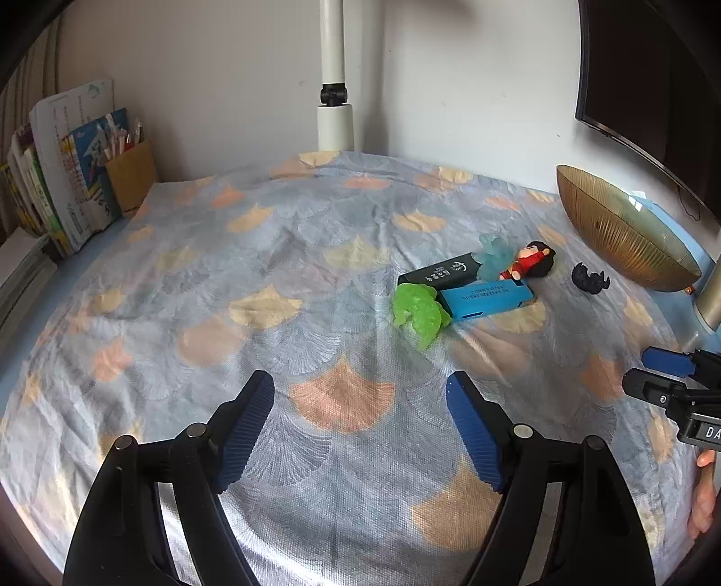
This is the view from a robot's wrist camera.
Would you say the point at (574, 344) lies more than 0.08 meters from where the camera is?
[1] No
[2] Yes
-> [2] Yes
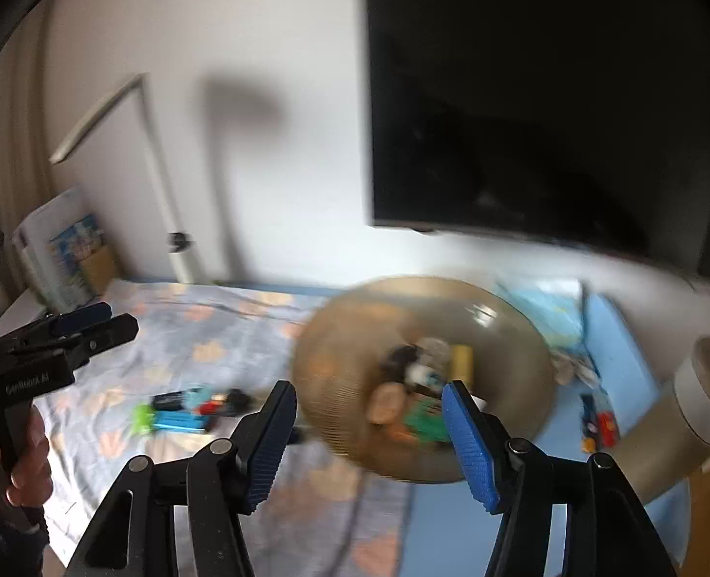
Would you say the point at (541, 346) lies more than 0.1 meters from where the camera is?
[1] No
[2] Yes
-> [2] Yes
